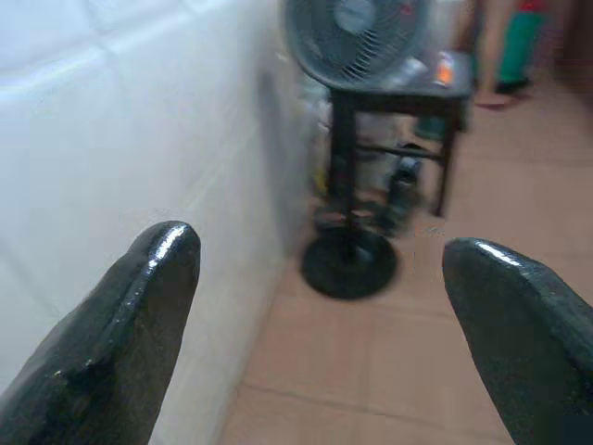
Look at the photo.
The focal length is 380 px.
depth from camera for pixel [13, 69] Pixel [13, 69] sits about 29.6 cm away.
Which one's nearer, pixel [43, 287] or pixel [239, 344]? Pixel [43, 287] sits closer.
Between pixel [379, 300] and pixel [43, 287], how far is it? About 79.9 cm, straight-line.
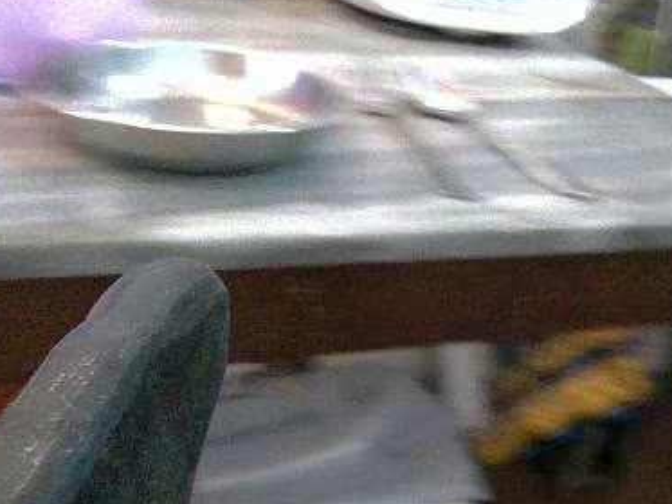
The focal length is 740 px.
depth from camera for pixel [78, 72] Pixel [78, 72] sits about 42.9 cm away.
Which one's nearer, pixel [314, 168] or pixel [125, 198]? Pixel [125, 198] sits closer.
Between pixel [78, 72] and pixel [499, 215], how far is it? About 24.7 cm, straight-line.
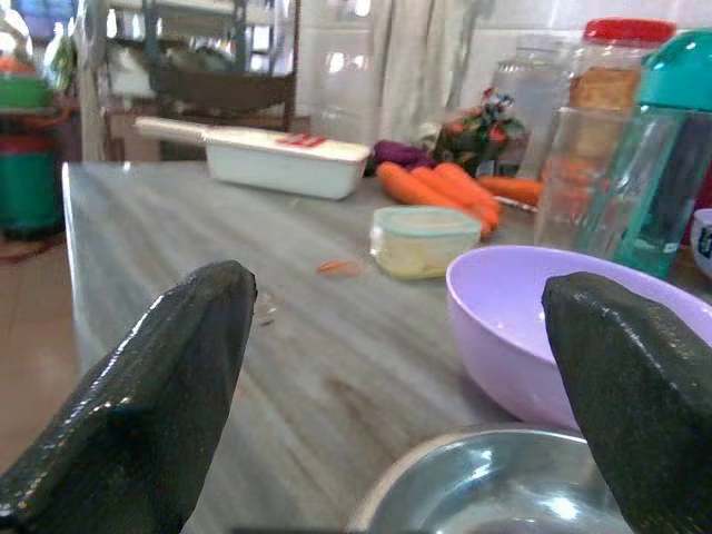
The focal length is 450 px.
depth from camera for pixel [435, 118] Pixel [435, 118] sits about 95.2 cm away.
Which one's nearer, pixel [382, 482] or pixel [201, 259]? Pixel [382, 482] sits closer.
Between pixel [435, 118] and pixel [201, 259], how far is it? About 71.1 cm, straight-line.
